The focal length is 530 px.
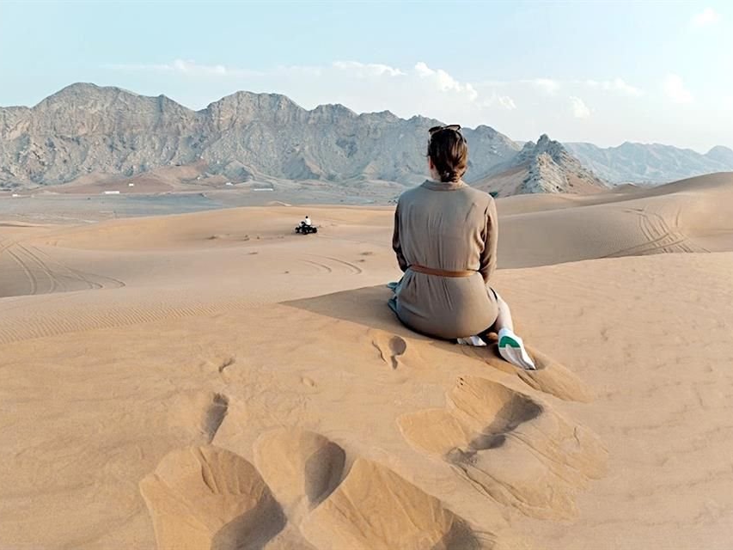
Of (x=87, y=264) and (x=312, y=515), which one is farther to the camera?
(x=87, y=264)

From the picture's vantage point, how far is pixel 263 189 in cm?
7928

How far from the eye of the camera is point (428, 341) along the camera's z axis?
3869mm

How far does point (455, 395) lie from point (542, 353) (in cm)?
124

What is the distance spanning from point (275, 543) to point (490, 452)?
4.02 feet

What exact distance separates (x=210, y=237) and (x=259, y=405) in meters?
14.4

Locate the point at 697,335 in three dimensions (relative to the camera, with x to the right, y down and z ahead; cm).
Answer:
(311, 57, 499)

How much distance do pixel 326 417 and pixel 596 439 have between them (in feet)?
5.28

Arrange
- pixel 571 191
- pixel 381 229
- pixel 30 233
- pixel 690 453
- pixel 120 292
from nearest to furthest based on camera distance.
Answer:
pixel 690 453, pixel 120 292, pixel 30 233, pixel 381 229, pixel 571 191

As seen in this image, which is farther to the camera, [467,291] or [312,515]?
[467,291]

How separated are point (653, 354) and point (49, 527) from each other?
4395 millimetres

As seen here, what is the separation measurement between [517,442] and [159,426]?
1.85 m

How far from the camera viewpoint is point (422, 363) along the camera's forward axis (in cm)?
357

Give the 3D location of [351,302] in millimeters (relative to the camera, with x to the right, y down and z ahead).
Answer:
(-120, 231, 4420)

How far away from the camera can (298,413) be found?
2.81 metres

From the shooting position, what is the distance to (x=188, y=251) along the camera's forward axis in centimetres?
1334

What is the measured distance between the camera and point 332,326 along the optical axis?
12.8 feet

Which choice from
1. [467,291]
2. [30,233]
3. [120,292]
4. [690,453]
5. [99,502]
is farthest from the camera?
[30,233]

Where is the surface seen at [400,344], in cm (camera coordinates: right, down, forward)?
(24, 49, 377)

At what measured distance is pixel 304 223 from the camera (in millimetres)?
16888

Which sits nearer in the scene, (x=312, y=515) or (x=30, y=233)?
(x=312, y=515)

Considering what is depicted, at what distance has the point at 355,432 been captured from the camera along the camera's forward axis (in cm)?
272

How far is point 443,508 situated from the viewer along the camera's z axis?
234cm
